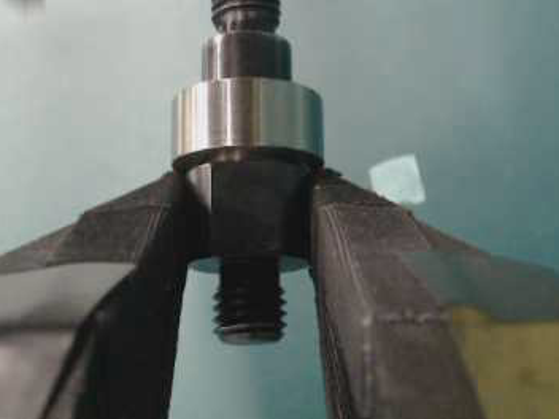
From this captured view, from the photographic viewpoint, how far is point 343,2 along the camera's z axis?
0.811 ft

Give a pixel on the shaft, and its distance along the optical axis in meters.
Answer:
[243, 165], 0.156 meters

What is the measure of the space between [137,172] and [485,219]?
8.3 centimetres

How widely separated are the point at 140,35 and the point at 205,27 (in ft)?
0.056

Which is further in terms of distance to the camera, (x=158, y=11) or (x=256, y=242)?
(x=158, y=11)

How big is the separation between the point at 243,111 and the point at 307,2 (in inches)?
3.94

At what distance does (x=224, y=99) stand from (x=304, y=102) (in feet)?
0.041

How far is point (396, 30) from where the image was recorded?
0.793 ft

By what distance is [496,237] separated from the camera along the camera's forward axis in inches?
8.85

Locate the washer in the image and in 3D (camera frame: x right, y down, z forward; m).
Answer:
(243, 121), at (-0.005, -0.013, 0.157)

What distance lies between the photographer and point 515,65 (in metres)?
0.233

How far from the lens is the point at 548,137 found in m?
0.229

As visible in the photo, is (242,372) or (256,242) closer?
(256,242)

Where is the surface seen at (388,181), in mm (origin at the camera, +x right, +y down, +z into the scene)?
(24, -6, 233)

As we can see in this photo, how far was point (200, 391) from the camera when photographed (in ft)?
0.754

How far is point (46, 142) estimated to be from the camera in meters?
0.259

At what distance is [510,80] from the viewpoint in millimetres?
232

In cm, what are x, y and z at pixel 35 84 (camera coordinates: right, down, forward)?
(-6.3, -3.2, 26.5)
